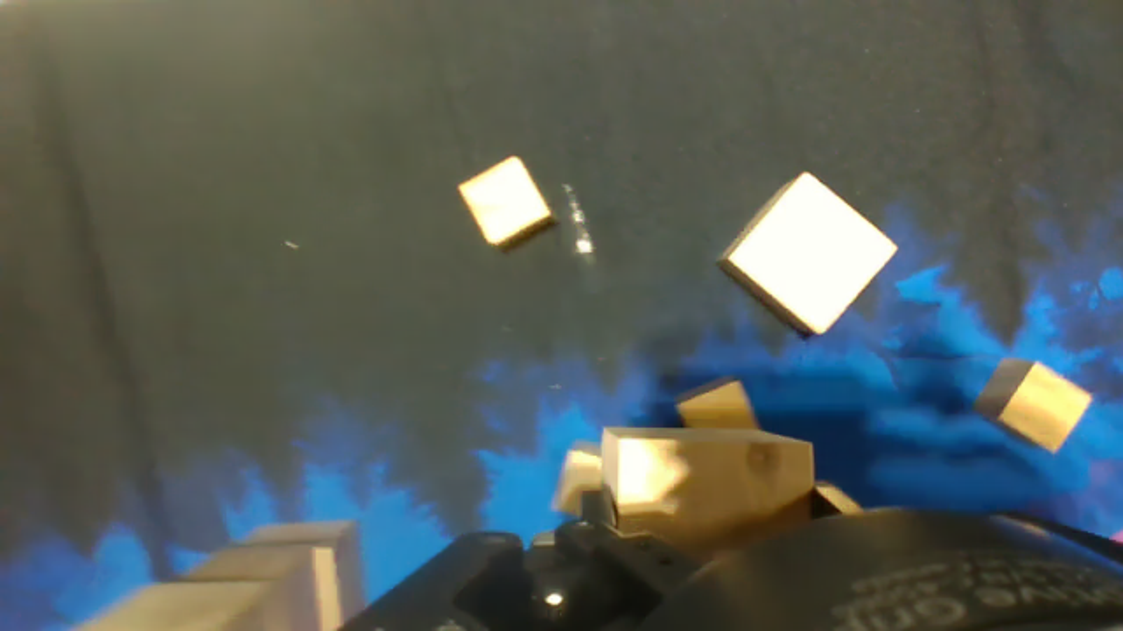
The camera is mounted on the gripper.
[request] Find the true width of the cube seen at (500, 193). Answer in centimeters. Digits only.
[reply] 3.1
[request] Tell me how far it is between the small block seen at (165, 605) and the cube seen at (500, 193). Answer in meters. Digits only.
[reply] 0.209
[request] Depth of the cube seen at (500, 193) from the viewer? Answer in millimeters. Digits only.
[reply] 360
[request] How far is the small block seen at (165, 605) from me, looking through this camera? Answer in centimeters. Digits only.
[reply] 28.2
